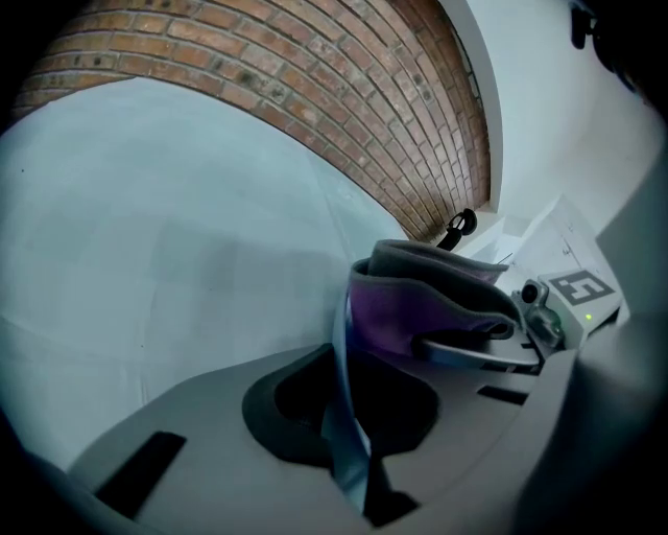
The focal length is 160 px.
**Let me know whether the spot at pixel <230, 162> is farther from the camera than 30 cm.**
no

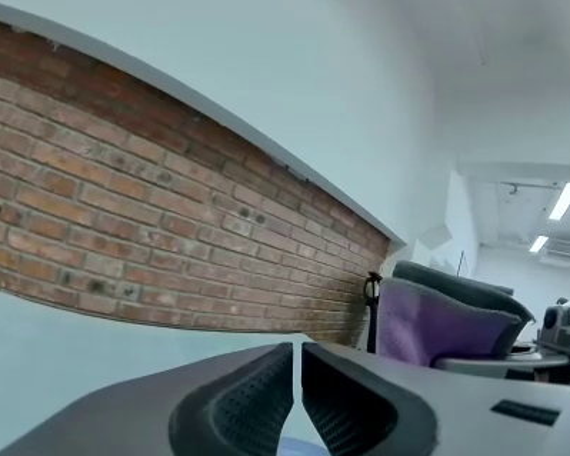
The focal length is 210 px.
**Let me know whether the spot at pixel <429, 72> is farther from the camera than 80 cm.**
yes

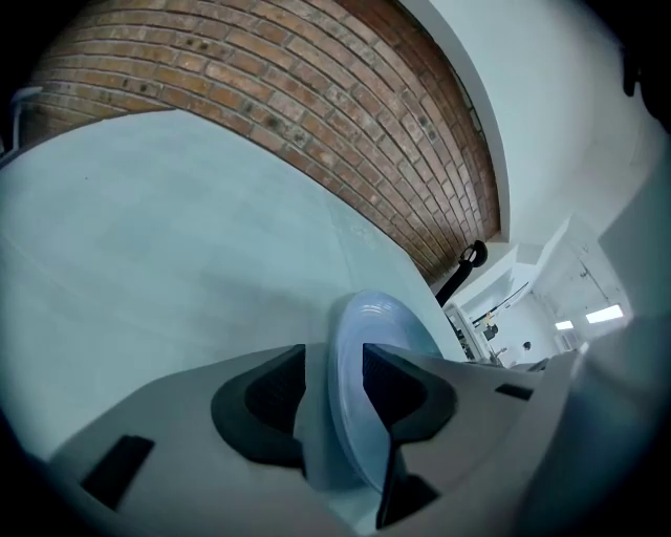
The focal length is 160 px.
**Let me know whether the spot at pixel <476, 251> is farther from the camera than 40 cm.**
yes

